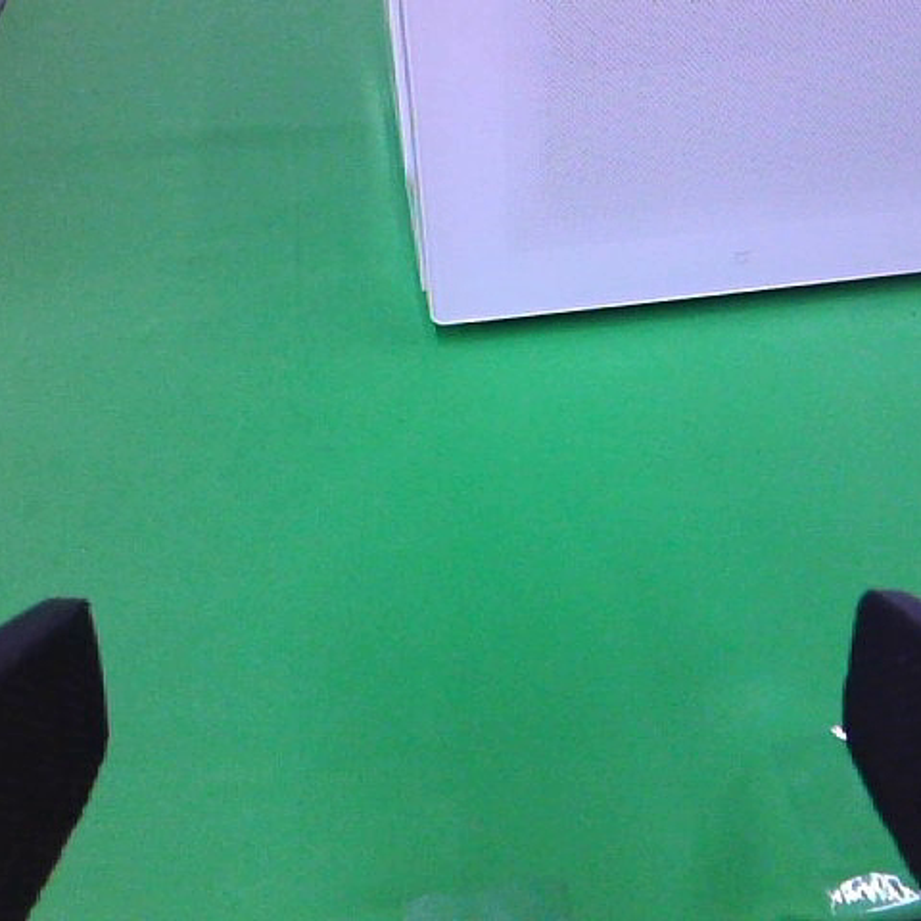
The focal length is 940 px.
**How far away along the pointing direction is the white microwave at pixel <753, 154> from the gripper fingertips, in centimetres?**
41.6 cm

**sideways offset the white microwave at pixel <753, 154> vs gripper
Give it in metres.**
right 0.150 m

